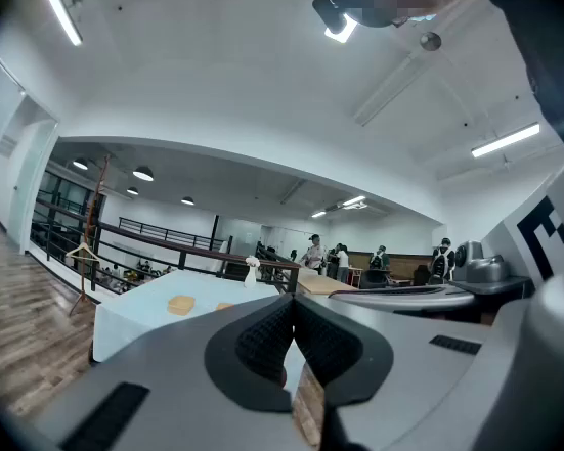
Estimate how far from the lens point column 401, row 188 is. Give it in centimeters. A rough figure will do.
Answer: Approx. 224 centimeters
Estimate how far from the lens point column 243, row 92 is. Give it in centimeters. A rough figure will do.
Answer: Approx. 180 centimeters
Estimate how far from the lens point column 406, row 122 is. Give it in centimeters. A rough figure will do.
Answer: Approx. 185 centimeters
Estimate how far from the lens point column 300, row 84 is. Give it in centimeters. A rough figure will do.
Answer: Approx. 182 centimeters
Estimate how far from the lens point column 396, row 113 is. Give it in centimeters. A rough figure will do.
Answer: Approx. 177 centimeters
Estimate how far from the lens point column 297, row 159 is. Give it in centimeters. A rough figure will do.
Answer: Approx. 184 centimeters
